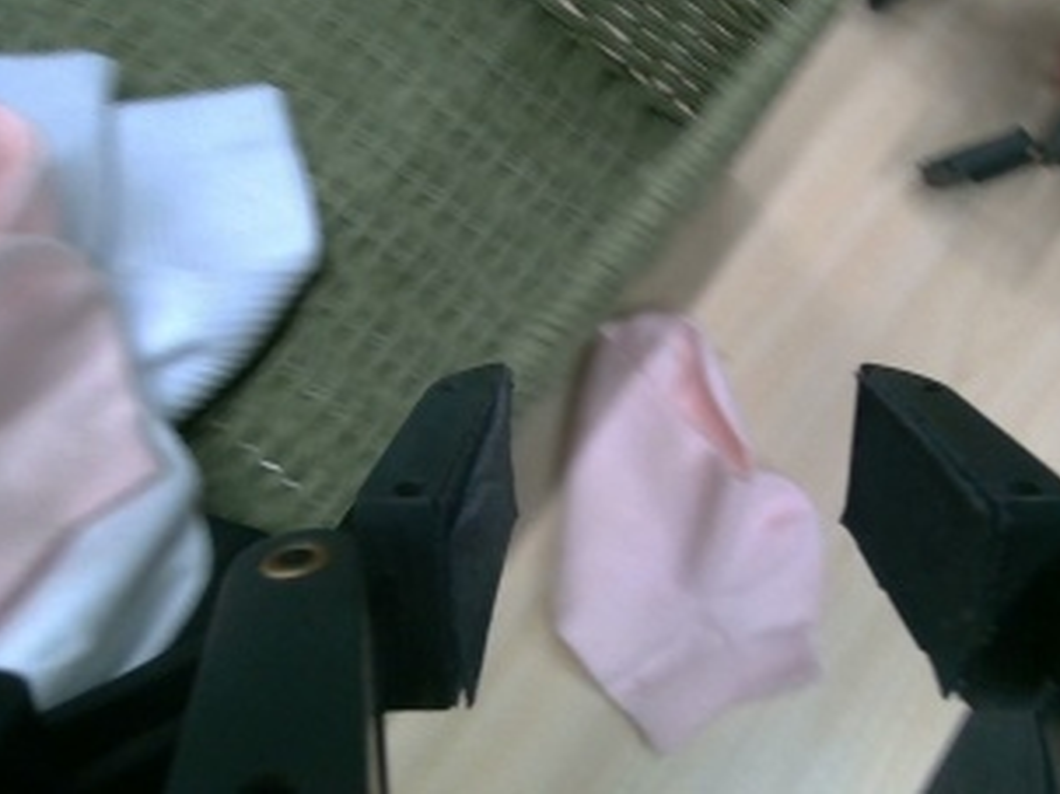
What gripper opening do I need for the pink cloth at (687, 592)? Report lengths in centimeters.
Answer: about 9.3 cm
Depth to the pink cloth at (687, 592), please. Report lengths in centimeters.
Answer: about 25.9 cm
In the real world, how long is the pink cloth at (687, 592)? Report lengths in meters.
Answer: about 0.137 m
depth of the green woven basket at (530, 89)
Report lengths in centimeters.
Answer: about 27.7 cm
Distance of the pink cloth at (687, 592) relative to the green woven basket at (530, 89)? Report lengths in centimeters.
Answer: about 18.8 cm
